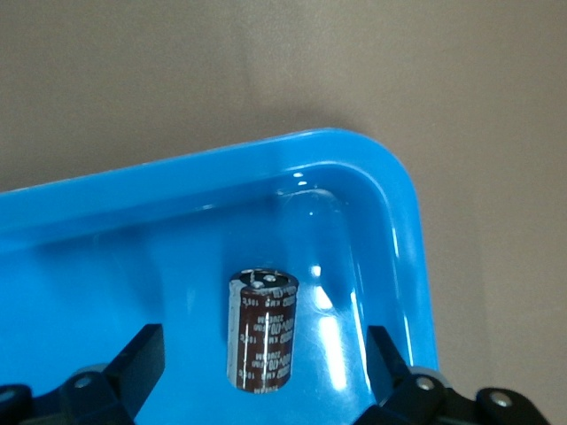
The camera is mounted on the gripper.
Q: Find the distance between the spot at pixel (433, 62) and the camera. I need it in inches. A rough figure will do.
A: 6 in
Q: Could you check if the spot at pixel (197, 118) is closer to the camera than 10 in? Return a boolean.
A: true
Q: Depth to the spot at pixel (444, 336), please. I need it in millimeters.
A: 178 mm
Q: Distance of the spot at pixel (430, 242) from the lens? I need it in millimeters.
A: 169 mm
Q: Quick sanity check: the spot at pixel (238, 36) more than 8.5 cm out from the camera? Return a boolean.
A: true
